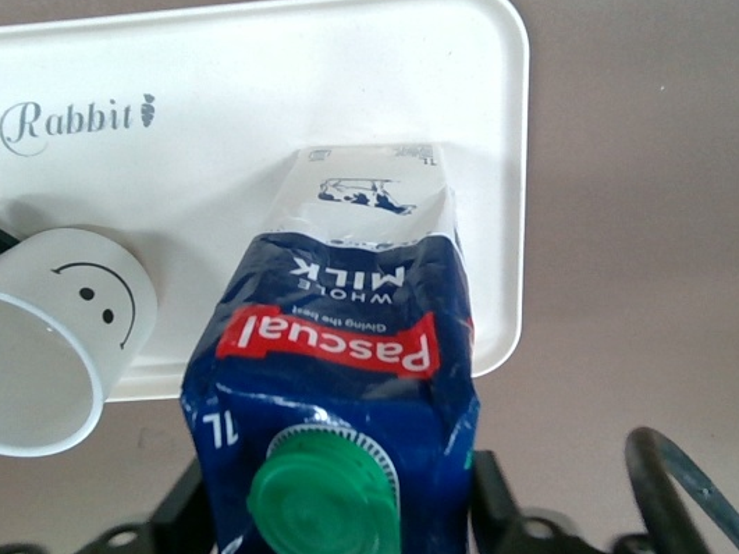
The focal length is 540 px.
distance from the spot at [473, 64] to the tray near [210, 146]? About 14.4 cm.
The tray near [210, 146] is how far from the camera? About 29.0 cm.
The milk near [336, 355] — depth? About 13.1 cm.
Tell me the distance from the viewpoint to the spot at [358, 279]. About 16.8 cm.
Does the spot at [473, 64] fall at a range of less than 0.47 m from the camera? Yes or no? Yes.
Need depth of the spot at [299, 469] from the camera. About 11.4 cm.
